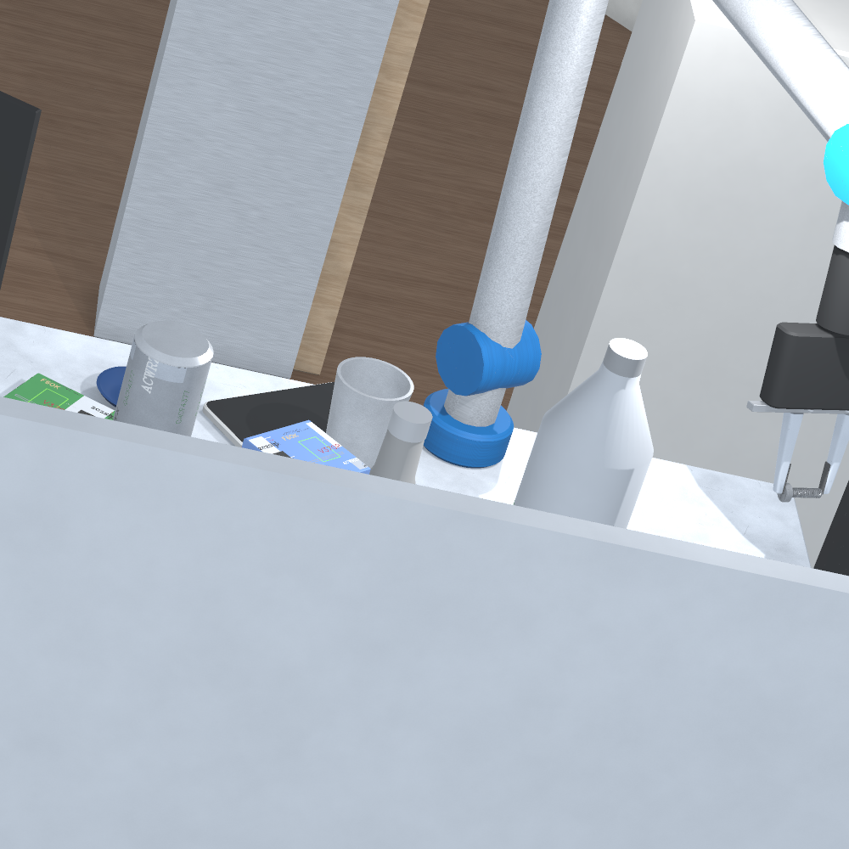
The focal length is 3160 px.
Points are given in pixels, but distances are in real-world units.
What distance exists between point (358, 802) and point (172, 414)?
11.09 inches

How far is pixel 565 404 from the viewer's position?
236.9 centimetres

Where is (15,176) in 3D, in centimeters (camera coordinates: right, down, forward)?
(-28.6, -17.4, 221.1)

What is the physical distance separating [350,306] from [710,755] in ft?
9.174

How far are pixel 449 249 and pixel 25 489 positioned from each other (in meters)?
3.150

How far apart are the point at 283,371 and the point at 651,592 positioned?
2607 mm

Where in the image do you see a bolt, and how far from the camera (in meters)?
[799,493], 2.479 meters

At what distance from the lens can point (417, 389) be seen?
4607 millimetres

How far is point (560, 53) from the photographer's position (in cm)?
258.7

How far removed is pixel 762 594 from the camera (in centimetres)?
194.6

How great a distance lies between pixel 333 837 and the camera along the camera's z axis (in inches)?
80.11

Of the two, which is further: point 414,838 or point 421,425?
point 421,425

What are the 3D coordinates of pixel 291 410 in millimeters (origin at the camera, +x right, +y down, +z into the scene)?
(-115, -12, 2742)

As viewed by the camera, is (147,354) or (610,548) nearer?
(610,548)

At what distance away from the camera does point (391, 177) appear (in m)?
5.173

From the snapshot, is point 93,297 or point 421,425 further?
point 93,297

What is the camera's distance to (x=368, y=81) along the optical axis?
4287mm

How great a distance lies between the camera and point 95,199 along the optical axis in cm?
483.6
